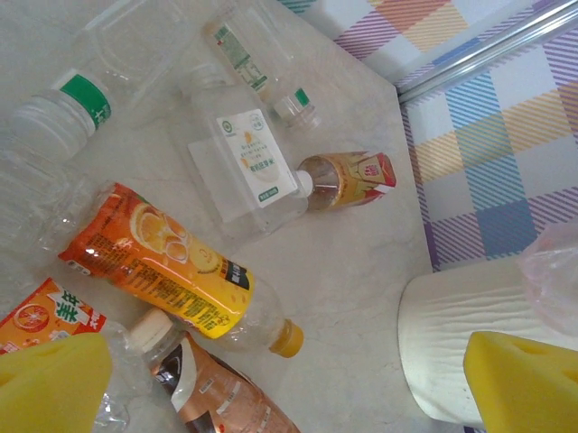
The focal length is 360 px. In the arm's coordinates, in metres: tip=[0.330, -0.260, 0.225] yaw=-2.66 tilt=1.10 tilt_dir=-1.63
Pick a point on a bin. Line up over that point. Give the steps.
Bin: at (452, 335)
Going straight down, the gripper lands at: (55, 364)
Error right in the image ≈ 0.422 m
Error up in the image ≈ 0.038 m
Image right, in the arm's axes = (cos(yaw), sin(yaw)) = (cos(-2.66), sin(-2.66)) = (-0.886, -0.463)
Image up, in the arm's axes = (-sin(yaw), cos(yaw)) = (0.463, -0.886)
Move = error right × image right + error up × image up = 0.422 × (-0.886, -0.463) + 0.038 × (0.463, -0.886) = (-0.356, -0.229) m
Goal = tip + move = (0.330, -0.260) + (-0.356, -0.229) = (-0.026, -0.489) m
Distance to move = √((-0.356)² + (-0.229)²) = 0.423 m
Lined up before moving (within 0.02 m)? 0.423 ≥ 0.02, so no
